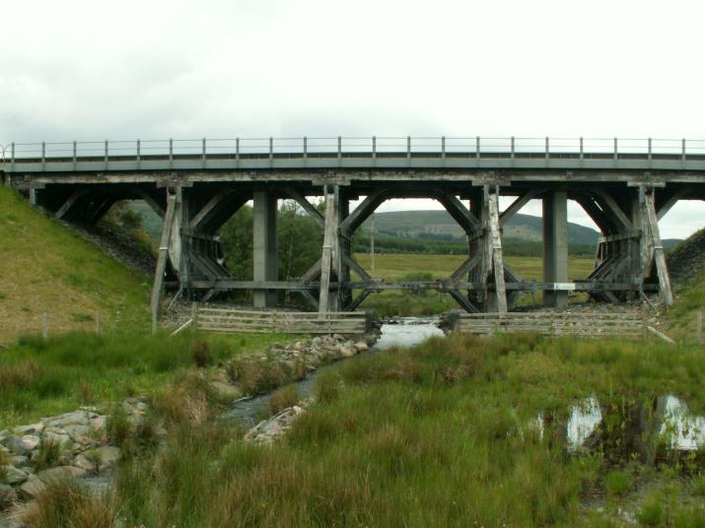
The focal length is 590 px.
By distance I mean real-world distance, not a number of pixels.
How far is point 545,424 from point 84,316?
60.4ft

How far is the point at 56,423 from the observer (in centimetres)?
914

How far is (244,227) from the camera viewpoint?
4889 cm

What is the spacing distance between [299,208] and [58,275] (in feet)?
111

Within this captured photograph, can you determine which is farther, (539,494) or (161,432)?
(161,432)

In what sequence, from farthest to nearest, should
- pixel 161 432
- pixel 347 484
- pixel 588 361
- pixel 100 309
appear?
pixel 100 309
pixel 588 361
pixel 161 432
pixel 347 484

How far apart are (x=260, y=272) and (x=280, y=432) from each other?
19.0m

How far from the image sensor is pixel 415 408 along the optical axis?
996 centimetres

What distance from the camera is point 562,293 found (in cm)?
2702

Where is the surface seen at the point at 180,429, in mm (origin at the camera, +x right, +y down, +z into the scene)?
(-2412, 2323, 8222)

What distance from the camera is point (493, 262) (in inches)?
986

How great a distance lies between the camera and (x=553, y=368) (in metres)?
14.0

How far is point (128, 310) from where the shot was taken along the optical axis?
2399cm

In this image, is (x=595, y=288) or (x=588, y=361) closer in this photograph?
(x=588, y=361)

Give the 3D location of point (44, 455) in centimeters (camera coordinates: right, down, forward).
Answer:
(-413, 258, 786)

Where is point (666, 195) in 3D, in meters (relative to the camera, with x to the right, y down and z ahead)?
(15.21, -3.32, 28.38)

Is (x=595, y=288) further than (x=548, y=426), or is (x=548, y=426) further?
(x=595, y=288)

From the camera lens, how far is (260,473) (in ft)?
19.7

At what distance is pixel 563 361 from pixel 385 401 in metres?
7.27

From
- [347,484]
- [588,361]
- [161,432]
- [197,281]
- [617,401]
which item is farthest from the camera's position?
[197,281]

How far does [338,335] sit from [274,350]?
4.89 metres

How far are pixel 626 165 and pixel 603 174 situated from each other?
3.16 ft

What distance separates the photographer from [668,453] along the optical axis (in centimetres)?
808
